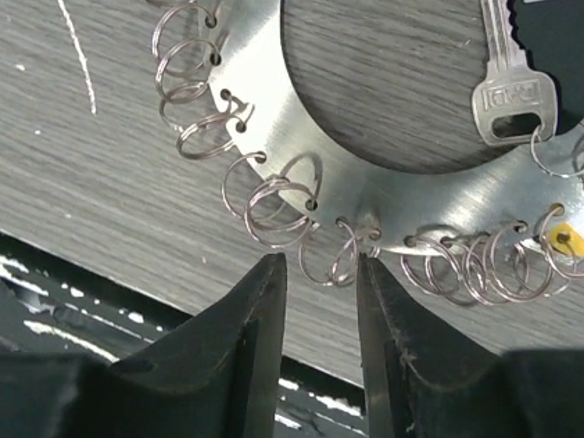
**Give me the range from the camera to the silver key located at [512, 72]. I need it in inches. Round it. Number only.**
6

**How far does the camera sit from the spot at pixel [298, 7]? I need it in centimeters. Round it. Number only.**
16

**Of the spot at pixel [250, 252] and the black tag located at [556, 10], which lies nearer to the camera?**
black tag located at [556, 10]

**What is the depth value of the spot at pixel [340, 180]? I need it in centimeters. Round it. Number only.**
18

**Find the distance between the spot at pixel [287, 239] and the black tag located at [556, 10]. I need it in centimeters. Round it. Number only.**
11

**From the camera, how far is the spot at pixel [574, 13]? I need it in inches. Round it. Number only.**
5

